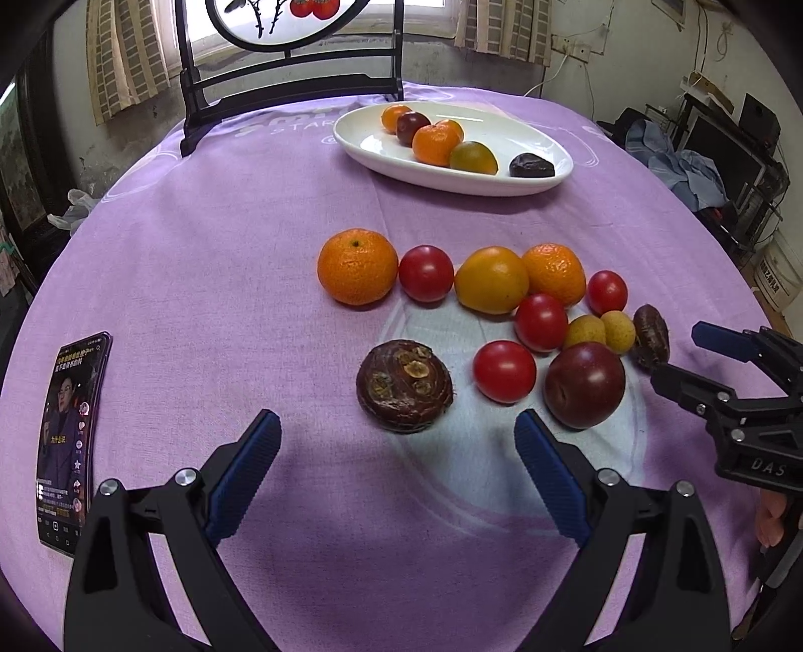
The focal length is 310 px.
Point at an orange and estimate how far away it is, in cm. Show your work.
Pixel: (358, 263)
Opposite edges: (318, 257), (395, 276)
Apparent span = √((395 − 318)² + (276 − 257)²) = 79 px
Physical span ≈ 4.2 cm
Depth = focal length × physical span / apparent span = 310 × 4.2 / 79 = 16.5 cm
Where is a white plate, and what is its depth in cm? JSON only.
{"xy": [361, 134], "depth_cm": 29.1}
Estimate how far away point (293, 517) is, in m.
0.11
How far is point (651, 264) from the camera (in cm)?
21.0
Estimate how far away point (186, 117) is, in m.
0.32
